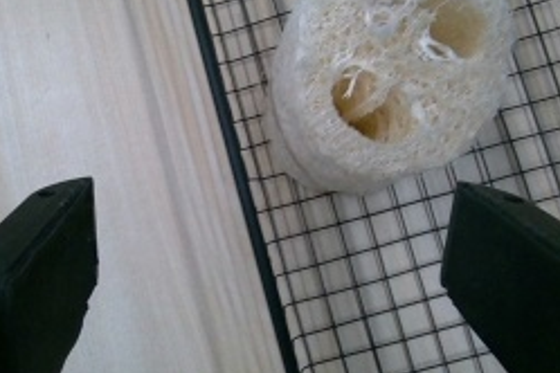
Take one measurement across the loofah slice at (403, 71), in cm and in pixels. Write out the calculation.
Real span ≈ 6.0 cm
Edge pixels: (280, 44), (502, 93)
Span in the image = √((502 - 280)² + (93 - 44)²) = 227 px
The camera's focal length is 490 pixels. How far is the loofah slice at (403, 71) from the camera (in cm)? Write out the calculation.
Distance from the camera = focal length × real span / span in the image = 490 × 6.0 / 227 = 13.0 cm
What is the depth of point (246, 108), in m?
0.211
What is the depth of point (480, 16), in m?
0.126
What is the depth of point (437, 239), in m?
0.200
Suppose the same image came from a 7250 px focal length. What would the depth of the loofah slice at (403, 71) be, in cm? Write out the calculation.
Distance from the camera = focal length × real span / span in the image = 7250 × 6.0 / 227 = 191.6 cm
